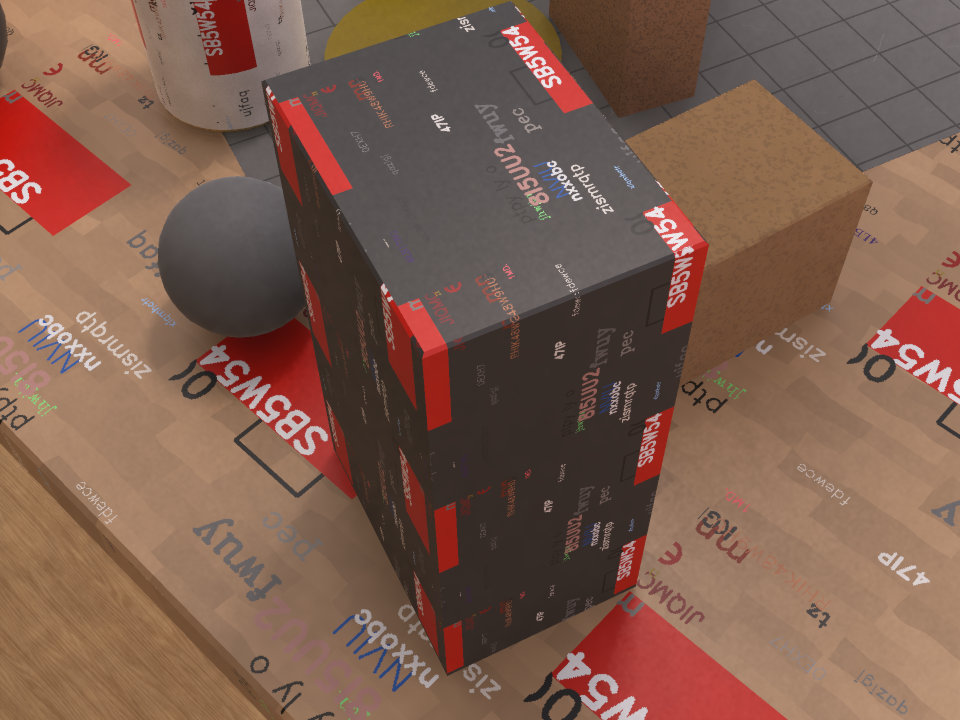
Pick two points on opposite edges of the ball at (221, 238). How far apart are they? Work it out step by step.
Actual span ~ 5.4 cm
Edges: (210, 181), (242, 336)
Apparent span = sqrt((242 - 210)**2 + (336 - 181)**2) = 158 px
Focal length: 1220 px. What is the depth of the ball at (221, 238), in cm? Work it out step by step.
Distance from the camera = focal length * actual span / apparent span = 1220 * 5.4 / 158 = 41.7 cm
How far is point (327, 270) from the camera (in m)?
0.300
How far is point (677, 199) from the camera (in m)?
0.398
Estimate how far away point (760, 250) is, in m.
0.392
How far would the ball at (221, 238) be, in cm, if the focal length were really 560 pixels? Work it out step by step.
Distance from the camera = focal length * actual span / apparent span = 560 * 5.4 / 158 = 19.1 cm
